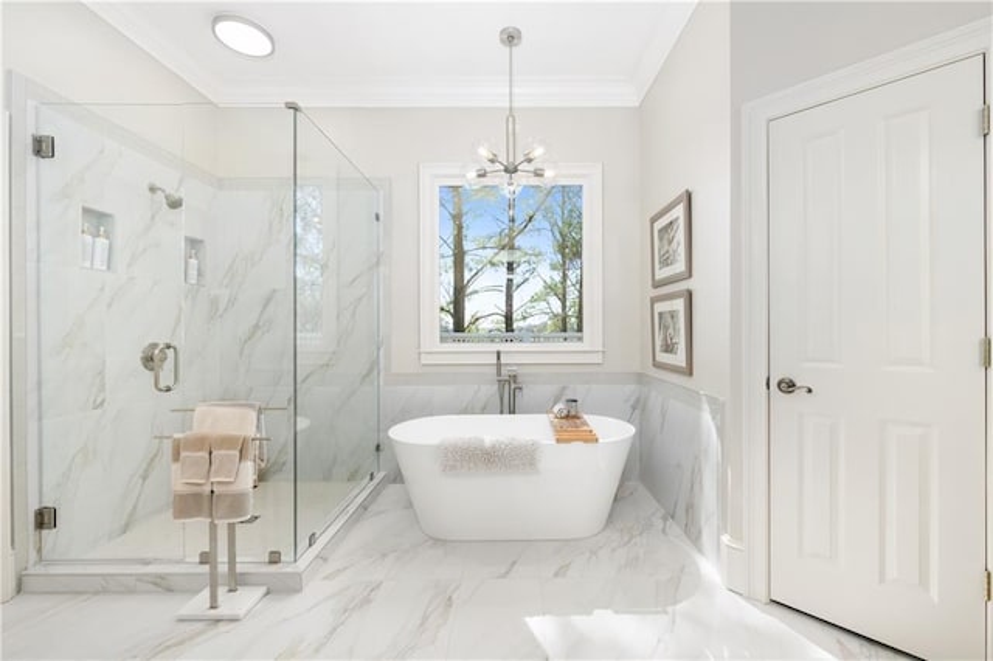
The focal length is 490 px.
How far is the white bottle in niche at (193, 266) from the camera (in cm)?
223.0
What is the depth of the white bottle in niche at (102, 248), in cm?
222.1
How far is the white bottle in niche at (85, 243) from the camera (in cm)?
218.2
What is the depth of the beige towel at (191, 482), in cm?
188.9
